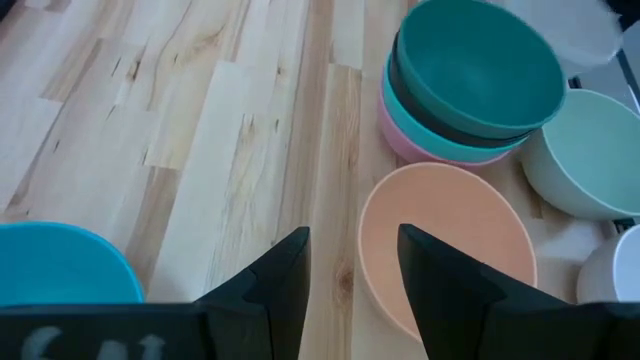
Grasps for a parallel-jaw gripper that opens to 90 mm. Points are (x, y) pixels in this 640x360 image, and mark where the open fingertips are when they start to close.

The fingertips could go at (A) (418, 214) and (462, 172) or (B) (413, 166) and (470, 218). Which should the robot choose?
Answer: A

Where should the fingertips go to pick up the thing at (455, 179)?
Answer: [[338, 295], [378, 272]]

